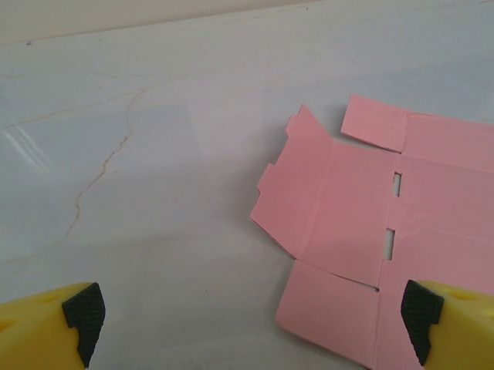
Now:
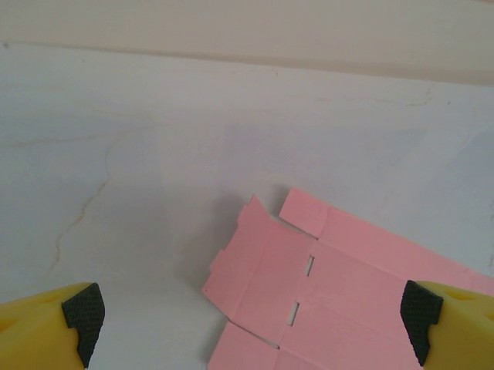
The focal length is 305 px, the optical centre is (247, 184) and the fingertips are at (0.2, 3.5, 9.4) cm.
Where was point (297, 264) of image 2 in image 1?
[380, 185]
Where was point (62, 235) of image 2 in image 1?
[82, 193]
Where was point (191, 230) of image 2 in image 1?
[232, 165]
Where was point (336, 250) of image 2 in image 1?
[430, 162]
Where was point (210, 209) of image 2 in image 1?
[252, 141]
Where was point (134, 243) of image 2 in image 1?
[166, 189]
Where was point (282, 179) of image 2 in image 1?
[337, 99]
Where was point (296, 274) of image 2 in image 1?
[381, 197]
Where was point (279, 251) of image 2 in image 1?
[350, 172]
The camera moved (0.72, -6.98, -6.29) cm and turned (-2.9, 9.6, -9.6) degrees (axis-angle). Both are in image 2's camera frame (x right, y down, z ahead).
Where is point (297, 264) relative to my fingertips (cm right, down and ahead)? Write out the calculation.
Same point in image 1: (380, 185)
Lens distortion: small
Without the rotation = (380, 185) rotated by (2.9, -9.6, 9.6) degrees = (322, 187)
Disparity in y = 187 - 264 = -77 px
Pixels from centre = 187 - 184 = 3 px
Depth = (focal length · move down - pixels from centre · move ahead) / disparity = (305 · (-6.98) - 3 · (-6.29)) / (-77) = (-2128.9 - (-18.87)) / (-77) = -2110.03 / (-77) = 27.4 cm
Right of the camera = (x - centre x) · depth / focal length = (297 - 247) · 27.4 / 305 = 4.5 cm
Down from the camera = (y - centre y) · depth / focal length = (264 - 184) · 27.4 / 305 = 7.2 cm
Offset = (right, down, depth) - fingertips = (4.5, 7.2, 27.4) - (0.2, 3.5, 9.4) = (4.3, 3.7, 18.0) cm
If I closed now, would that point be between the fingertips? no
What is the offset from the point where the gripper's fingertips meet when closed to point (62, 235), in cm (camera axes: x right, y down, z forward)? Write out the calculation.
Same point in image 1: (82, 193)
Lens distortion: small
Without the rotation = (82, 193) rotated by (2.9, -9.6, 9.6) degrees = (11, 142)
Disparity in y = 142 - 235 = -93 px
Pixels from centre = 142 - 184 = -42 px
Depth = (focal length · move down - pixels from centre · move ahead) / disparity = (305 · (-6.98) - (-42) · (-6.29)) / (-93) = (-2128.9 - 264.18) / (-93) = -2393.08 / (-93) = 25.7 cm
Right of the camera ≈ -15.8 cm
Down from the camera ≈ 4.4 cm
Offset = (right, down, depth) - fingertips = (-15.8, 4.4, 25.7) - (0.2, 3.5, 9.4) = (-16.0, 0.9, 16.3) cm
If I closed now, would that point be between the fingertips? no
